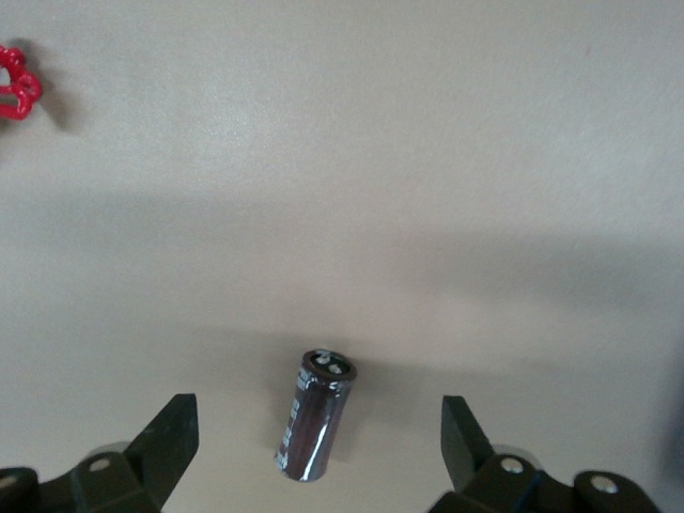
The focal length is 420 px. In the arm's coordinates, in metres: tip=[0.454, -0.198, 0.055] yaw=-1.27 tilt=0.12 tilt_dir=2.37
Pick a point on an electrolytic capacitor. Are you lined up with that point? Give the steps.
Electrolytic capacitor: at (313, 416)
Where the gripper would land: (332, 377)
Error right in the image ~ -0.010 m
Error up in the image ~ -0.019 m
Image right, in the arm's axes = (cos(yaw), sin(yaw)) = (cos(-1.27), sin(-1.27)) = (0.296, -0.955)
Image up, in the arm's axes = (-sin(yaw), cos(yaw)) = (0.955, 0.296)
Move = error right * image right + error up * image up = -0.010 * (0.296, -0.955) + (-0.019) * (0.955, 0.296) = (-0.021, 0.004) m
New position = tip + move = (0.454, -0.198) + (-0.021, 0.004) = (0.433, -0.194) m
Distance to move = sqrt((-0.021)**2 + 0.004**2) = 0.021 m
Lined up (within 0.02 m)? 0.021 >= 0.02, so no
